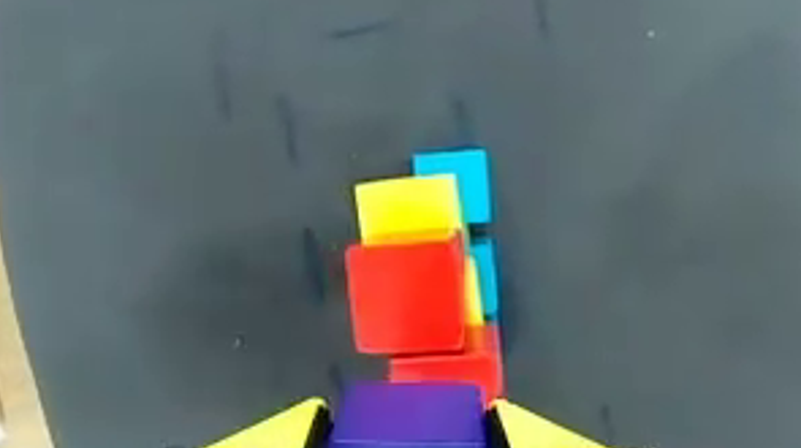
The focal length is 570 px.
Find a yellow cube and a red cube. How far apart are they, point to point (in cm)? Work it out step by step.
Yellow cube: at (416, 207), depth ~ 18.0 cm
Red cube: at (405, 286), depth ~ 15.0 cm
Gap in the image plane ~ 2.0 cm
Depth gap = 18.0 - 15.0 = 3.0 cm
Straight-line distance = sqrt(gap in the image plane**2 + depth gap**2) = sqrt(2.0**2 + 3.0**2) = 3.6 cm
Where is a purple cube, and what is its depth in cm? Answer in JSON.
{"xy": [405, 438], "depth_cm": 9.5}
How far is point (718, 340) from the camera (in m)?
0.251
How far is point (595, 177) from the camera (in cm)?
25.7
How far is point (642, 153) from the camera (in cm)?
25.3
